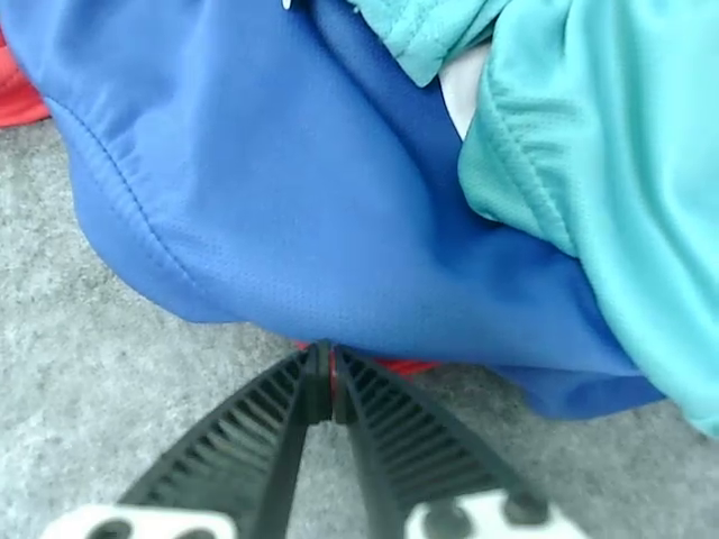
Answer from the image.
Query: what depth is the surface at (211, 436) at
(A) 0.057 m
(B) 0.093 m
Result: B
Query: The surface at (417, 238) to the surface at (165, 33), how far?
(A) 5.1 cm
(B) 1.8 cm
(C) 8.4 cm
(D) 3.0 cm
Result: C
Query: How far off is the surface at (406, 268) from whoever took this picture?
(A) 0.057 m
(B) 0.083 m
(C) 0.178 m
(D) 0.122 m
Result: D
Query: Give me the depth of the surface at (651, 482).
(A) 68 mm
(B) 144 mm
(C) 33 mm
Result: B
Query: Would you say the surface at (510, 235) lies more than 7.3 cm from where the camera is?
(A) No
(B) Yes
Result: B
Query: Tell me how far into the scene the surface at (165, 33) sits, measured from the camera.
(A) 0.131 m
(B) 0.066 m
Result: A
